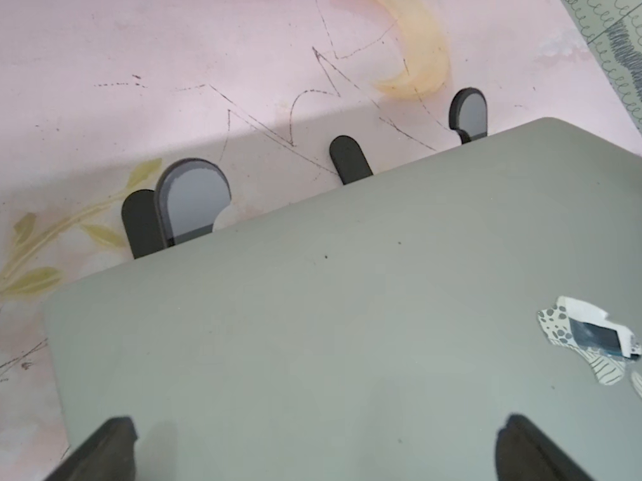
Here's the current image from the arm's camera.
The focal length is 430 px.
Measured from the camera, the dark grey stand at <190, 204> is 0.168 m away.
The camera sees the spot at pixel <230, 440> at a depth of 0.117 m.
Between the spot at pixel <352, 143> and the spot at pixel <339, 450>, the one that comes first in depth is the spot at pixel <339, 450>.
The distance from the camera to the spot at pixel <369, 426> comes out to 0.125 m.
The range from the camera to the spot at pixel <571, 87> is 0.535 m.
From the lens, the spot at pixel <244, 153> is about 0.322 m away.
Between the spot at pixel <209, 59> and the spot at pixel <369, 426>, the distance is 0.294 m.
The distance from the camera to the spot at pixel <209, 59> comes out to 0.330 m.
